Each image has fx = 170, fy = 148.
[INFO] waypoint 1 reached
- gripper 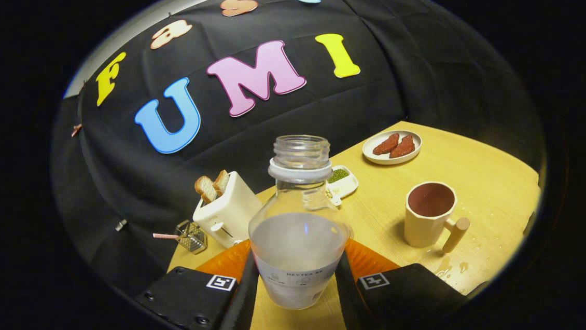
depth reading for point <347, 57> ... 65.0 centimetres
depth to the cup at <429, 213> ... 23.0 centimetres
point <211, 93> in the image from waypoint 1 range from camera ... 56.2 centimetres
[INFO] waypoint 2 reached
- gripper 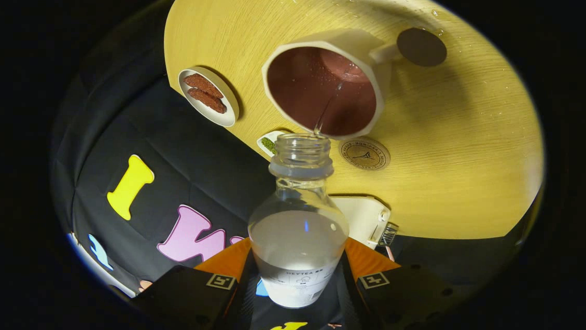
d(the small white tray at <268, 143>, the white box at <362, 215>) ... 31.6 centimetres
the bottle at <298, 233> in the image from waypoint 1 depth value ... 8.4 centimetres
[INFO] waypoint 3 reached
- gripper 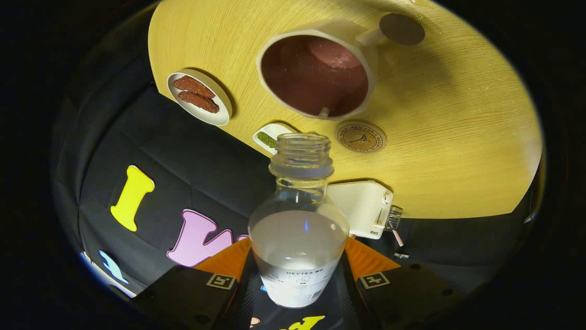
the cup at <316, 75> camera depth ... 16.1 centimetres
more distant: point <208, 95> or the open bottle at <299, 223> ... point <208, 95>
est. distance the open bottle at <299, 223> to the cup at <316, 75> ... 16.7 centimetres
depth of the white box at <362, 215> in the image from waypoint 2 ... 36.7 centimetres
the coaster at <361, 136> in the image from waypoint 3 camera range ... 28.4 centimetres
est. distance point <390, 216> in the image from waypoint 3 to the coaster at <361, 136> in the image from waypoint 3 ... 41.3 centimetres
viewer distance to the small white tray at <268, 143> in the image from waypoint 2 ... 44.2 centimetres
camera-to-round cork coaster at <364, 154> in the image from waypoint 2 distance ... 28.3 centimetres
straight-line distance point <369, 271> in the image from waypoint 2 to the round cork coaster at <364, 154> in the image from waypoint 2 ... 24.4 centimetres
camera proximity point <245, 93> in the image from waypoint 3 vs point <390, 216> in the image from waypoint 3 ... point <245, 93> in the image from waypoint 3
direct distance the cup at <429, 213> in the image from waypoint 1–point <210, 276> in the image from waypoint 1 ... 34.4 centimetres
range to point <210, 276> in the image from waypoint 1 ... 6.4 centimetres
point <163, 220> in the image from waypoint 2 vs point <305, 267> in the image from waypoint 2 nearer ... point <305, 267> in the image from waypoint 2
